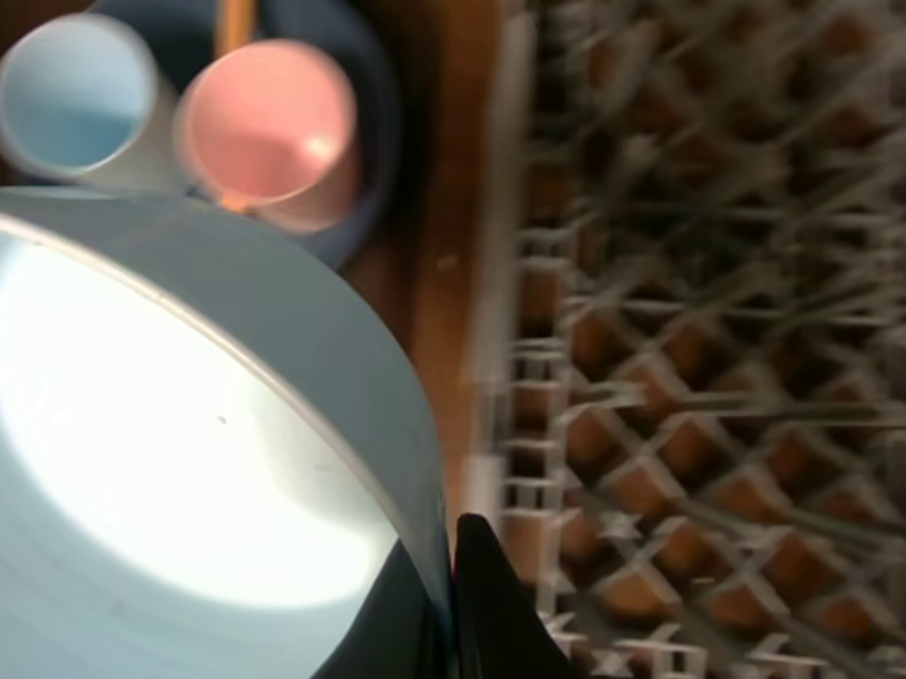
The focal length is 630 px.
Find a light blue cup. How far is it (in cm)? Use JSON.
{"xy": [81, 98], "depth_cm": 31.4}
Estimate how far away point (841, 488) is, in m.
0.318
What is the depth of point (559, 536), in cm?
32.8
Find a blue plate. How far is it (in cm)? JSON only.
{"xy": [179, 29], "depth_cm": 35.5}
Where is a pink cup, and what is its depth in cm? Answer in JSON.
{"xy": [269, 104], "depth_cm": 30.6}
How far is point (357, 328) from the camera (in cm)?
10.4
